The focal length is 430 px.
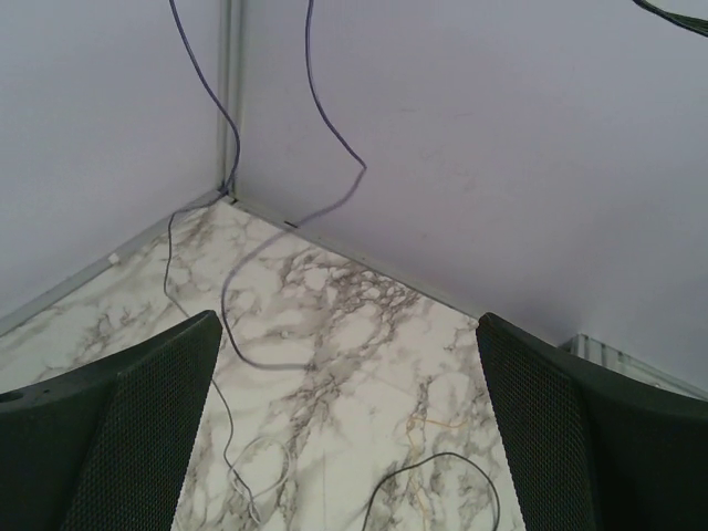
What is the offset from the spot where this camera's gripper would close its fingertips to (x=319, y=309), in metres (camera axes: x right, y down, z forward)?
(-0.048, 0.048, 0.526)

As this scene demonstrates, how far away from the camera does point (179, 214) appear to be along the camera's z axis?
2.561 feet

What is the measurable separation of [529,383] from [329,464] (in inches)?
17.42

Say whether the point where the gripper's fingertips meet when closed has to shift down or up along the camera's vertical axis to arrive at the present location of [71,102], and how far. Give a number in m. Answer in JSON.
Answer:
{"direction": "up", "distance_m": 0.222}

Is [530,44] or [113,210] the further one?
[113,210]

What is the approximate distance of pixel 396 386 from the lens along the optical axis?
59.6cm

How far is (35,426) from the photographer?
0.211 feet

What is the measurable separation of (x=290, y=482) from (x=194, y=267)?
14.46 inches

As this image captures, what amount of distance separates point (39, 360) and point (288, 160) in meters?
0.507

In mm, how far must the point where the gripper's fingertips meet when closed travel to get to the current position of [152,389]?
65

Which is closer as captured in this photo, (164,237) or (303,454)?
(303,454)

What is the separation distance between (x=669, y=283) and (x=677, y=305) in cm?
4.3

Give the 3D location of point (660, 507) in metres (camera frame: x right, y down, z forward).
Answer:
(0.046, 0.036, 0.065)

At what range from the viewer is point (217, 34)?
0.711 m

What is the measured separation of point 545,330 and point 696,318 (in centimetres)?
22.2

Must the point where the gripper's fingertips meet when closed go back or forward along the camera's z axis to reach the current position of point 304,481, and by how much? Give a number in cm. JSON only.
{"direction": "forward", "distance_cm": 32.5}

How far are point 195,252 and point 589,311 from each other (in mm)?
671

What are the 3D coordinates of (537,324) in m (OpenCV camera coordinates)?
(0.337, 0.106, 0.792)

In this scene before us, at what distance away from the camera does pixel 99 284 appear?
24.35 inches

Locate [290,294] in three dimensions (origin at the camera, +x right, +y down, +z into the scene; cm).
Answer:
(-10.0, 4.4, 68.5)

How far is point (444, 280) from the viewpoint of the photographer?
0.821 m

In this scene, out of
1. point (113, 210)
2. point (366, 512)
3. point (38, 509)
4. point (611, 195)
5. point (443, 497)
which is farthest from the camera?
point (113, 210)

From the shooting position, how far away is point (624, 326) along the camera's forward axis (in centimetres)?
72.4

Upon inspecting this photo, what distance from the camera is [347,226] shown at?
2.774ft

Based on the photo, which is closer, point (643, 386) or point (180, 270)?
point (643, 386)

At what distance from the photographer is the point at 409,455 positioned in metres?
0.525

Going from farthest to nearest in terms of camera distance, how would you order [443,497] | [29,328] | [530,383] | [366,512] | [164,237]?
1. [164,237]
2. [29,328]
3. [443,497]
4. [366,512]
5. [530,383]
